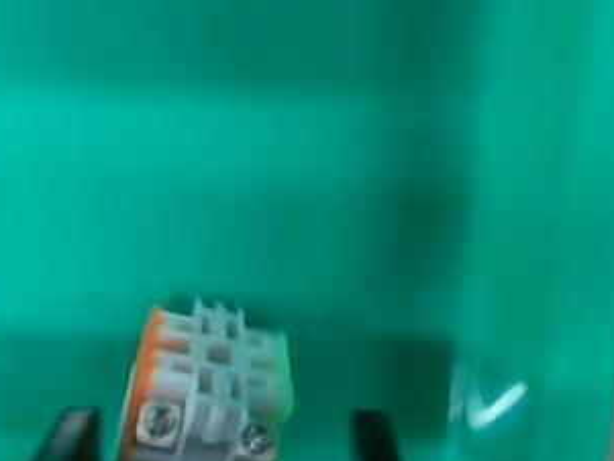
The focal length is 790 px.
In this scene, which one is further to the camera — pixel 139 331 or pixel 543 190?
pixel 139 331

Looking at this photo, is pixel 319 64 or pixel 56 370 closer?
pixel 319 64

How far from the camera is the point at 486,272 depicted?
178 millimetres

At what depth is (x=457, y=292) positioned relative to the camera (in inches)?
7.13

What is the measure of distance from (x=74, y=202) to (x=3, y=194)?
0.02m

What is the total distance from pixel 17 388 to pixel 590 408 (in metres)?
0.13

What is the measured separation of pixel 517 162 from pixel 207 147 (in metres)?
0.06

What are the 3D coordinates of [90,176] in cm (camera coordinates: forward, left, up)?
(16.7, 4.6, 1.2)

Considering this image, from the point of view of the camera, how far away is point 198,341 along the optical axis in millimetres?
162

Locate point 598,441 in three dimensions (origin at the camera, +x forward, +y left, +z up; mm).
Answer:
(176, -62, -45)

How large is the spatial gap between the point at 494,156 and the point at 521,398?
57 millimetres

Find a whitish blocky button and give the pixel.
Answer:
(196, 441)

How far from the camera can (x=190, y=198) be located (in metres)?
0.17

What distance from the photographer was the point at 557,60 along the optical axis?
5.95 inches

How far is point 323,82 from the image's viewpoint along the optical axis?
15.9 centimetres

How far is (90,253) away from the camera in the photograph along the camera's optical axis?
0.575 ft

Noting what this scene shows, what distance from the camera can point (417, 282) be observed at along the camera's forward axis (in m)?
0.18
